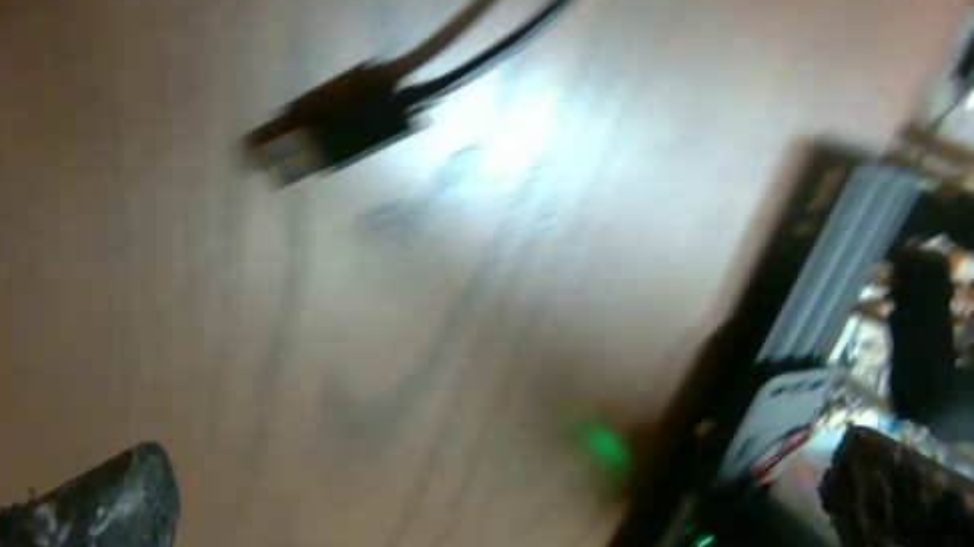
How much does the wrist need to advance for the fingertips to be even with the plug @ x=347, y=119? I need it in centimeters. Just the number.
9.4
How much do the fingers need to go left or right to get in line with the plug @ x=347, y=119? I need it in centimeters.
left 3.6
